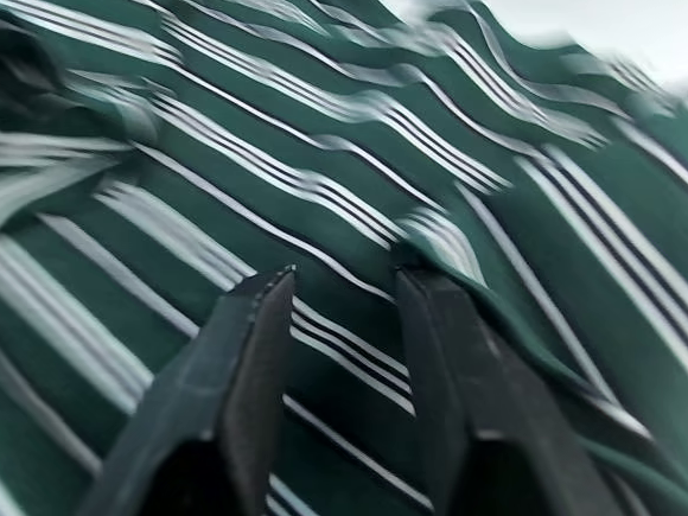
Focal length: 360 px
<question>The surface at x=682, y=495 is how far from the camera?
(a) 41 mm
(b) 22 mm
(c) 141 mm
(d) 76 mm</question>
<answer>(d) 76 mm</answer>
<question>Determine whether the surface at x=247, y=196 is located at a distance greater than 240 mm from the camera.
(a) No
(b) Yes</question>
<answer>(a) No</answer>
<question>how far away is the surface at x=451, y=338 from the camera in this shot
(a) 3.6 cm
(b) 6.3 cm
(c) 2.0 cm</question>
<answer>(b) 6.3 cm</answer>
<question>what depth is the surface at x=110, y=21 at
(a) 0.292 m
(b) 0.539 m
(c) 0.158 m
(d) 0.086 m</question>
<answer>(c) 0.158 m</answer>
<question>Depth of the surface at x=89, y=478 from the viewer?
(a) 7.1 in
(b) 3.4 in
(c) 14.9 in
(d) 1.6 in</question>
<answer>(b) 3.4 in</answer>
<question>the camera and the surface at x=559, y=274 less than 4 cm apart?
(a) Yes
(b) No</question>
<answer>(b) No</answer>
